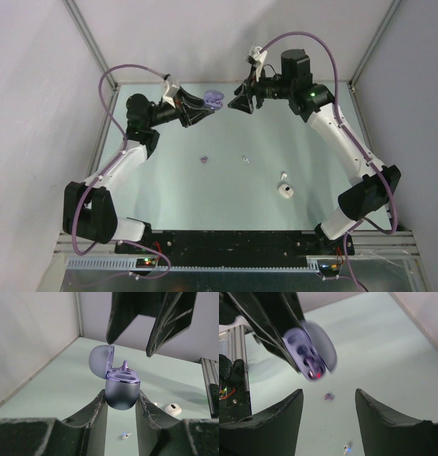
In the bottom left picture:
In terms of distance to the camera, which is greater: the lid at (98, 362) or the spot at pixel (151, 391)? The spot at pixel (151, 391).
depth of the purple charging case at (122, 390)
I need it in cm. The purple charging case at (122, 390) sits about 10.6 cm away.
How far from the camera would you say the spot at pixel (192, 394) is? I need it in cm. It's about 57.5 cm away.
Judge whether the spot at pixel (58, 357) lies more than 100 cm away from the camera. no
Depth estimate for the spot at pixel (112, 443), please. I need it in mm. I'd estimate 53 mm.
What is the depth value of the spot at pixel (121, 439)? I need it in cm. I'd estimate 42.6 cm.
